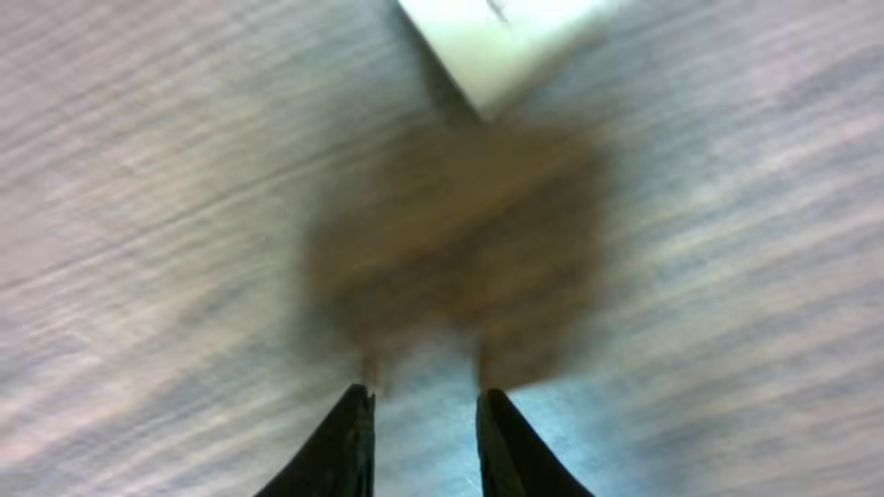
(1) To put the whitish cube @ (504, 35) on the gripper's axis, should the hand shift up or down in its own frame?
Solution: Up.
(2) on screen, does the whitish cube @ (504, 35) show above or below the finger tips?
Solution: Above.
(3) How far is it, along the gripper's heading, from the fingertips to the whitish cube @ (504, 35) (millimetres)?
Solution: 16 millimeters.
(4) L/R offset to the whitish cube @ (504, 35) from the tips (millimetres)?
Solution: Right: 12 millimeters.
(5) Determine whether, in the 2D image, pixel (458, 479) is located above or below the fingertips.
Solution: Below.
